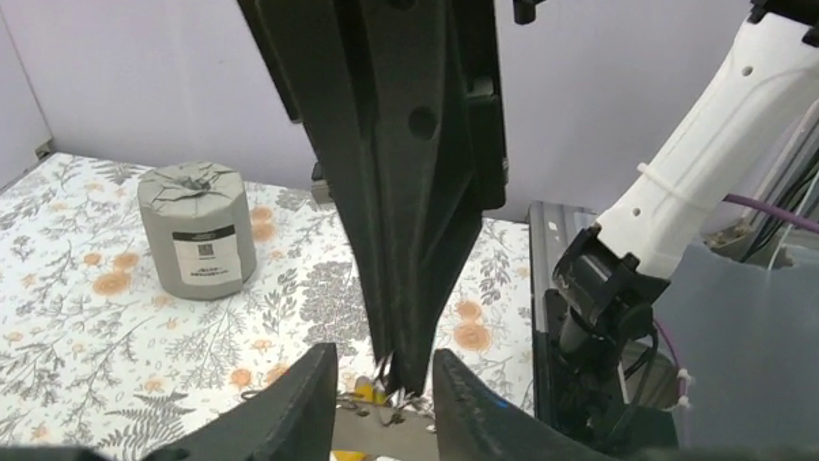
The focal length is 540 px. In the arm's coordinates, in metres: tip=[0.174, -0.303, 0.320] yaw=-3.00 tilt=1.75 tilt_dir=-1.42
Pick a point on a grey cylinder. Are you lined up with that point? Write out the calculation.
Grey cylinder: at (191, 203)
Spot straight below the gripper: (379, 405)
Error right in the image: about -0.187 m
Error up in the image: about 0.355 m
Image right, in the arm's axes = (cos(yaw), sin(yaw)) = (cos(-3.00), sin(-3.00)) = (-0.990, -0.141)
Image up, in the arm's axes = (-sin(yaw), cos(yaw)) = (0.141, -0.990)
Move = error right * image right + error up * image up = -0.187 * (-0.990, -0.141) + 0.355 * (0.141, -0.990) = (0.235, -0.325) m
New position = tip + move = (0.174, -0.303) + (0.235, -0.325) = (0.409, -0.628) m
Distance to move = sqrt(0.235^2 + (-0.325)^2) = 0.401 m
Lined up (within 0.02 m)? 0.401 >= 0.02, so no
